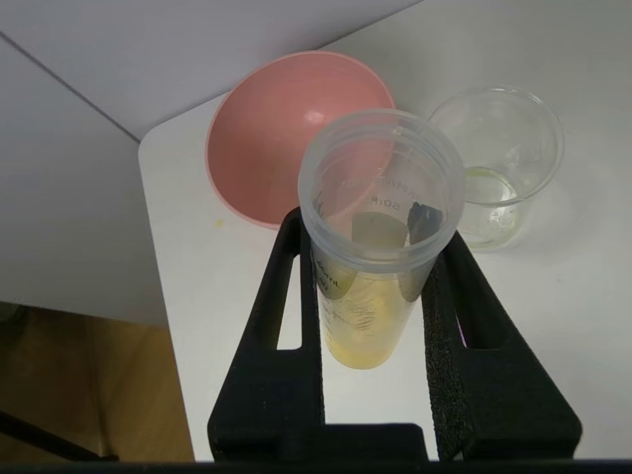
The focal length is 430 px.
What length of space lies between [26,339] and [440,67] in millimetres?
1471

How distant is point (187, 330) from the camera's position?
0.38m

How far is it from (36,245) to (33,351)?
933mm

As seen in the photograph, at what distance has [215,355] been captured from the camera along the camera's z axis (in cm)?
36.7

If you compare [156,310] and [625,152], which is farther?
[156,310]

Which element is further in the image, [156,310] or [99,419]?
[99,419]

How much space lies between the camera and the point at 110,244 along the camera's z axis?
0.66 m

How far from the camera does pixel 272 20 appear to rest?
38.1 cm

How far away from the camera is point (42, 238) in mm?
583

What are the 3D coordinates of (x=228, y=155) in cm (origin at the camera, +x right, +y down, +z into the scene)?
(-7.0, -6.7, 34.8)

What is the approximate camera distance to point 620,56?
346 mm

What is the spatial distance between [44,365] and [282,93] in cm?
132.1

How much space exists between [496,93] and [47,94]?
0.37 metres

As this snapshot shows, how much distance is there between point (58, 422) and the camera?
122.7 centimetres

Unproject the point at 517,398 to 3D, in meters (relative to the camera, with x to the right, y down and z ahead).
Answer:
(0.032, 0.026, 0.067)

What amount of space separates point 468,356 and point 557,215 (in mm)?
299

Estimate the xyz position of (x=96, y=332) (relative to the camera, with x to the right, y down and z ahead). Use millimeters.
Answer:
(-645, 282, 1269)

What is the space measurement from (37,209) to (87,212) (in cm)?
5.5

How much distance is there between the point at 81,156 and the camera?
1.515 ft

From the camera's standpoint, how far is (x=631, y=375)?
0.920ft

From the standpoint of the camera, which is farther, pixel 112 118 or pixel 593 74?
pixel 112 118

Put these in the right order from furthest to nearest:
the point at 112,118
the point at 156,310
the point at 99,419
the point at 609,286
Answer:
1. the point at 99,419
2. the point at 156,310
3. the point at 112,118
4. the point at 609,286

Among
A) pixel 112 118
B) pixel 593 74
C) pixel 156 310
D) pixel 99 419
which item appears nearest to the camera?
pixel 593 74
